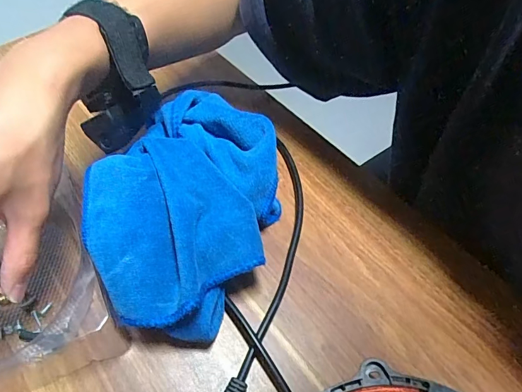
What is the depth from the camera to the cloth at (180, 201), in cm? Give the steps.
Opposite edges: (190, 90), (190, 343)
Physical span across the line of sight ≈ 19.9 cm
Apparent span = 343 − 90 = 253 px
Focal length ≈ 390 px
Distance from the camera = focal length × physical span ÷ apparent span = 390 × 19.9 ÷ 253 = 30.7 cm
